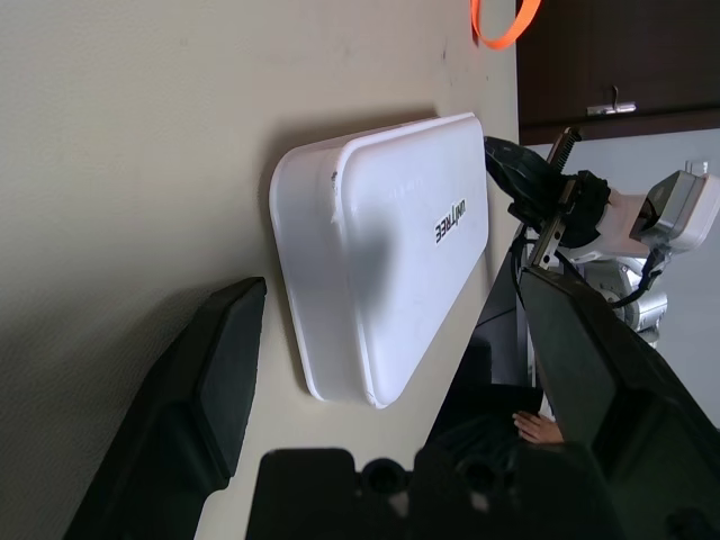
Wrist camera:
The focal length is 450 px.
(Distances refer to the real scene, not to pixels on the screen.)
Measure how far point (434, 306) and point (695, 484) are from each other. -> Approximately 12.8 centimeters.
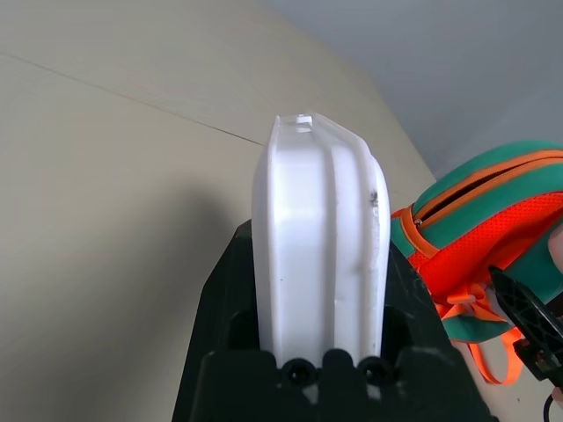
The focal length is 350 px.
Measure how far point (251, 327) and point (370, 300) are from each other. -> Approximately 2.8 centimeters.
